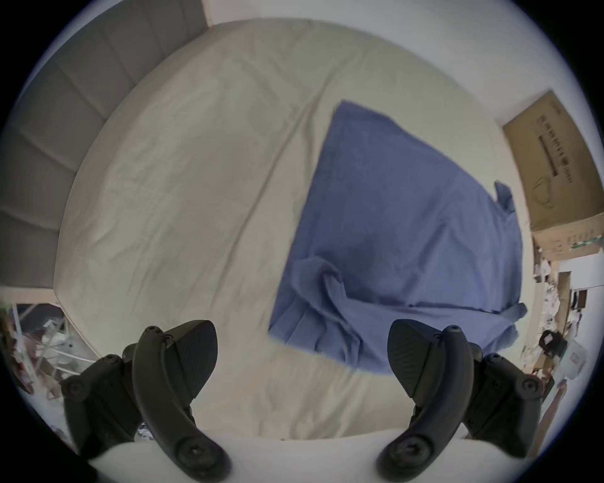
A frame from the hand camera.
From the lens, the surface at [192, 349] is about 64 mm away.
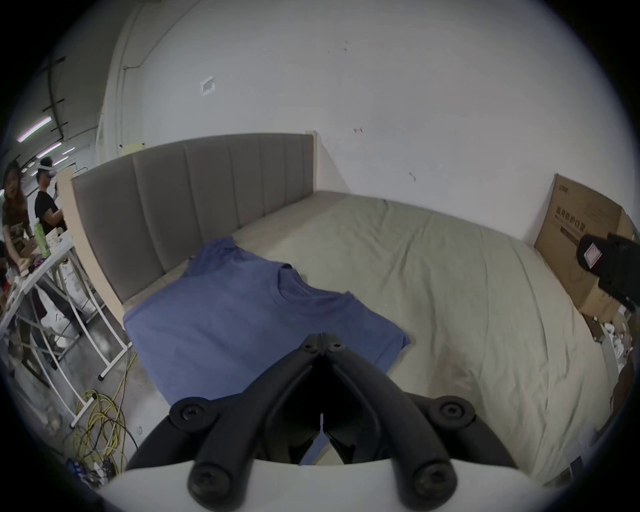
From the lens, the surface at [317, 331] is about 313 mm away.
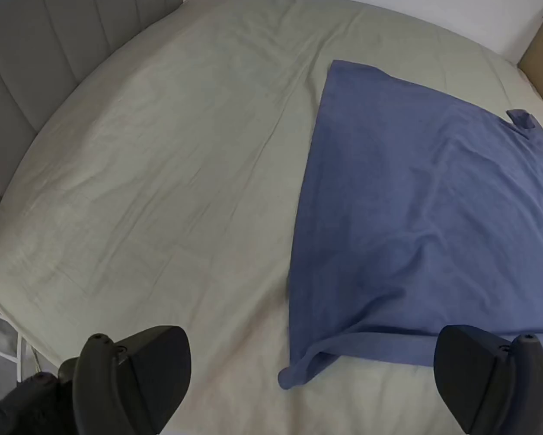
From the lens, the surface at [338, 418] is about 167 mm away.
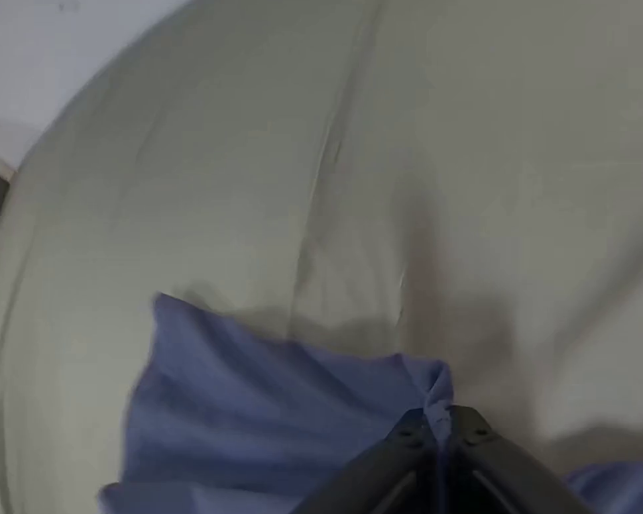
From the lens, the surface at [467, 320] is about 133 mm away.
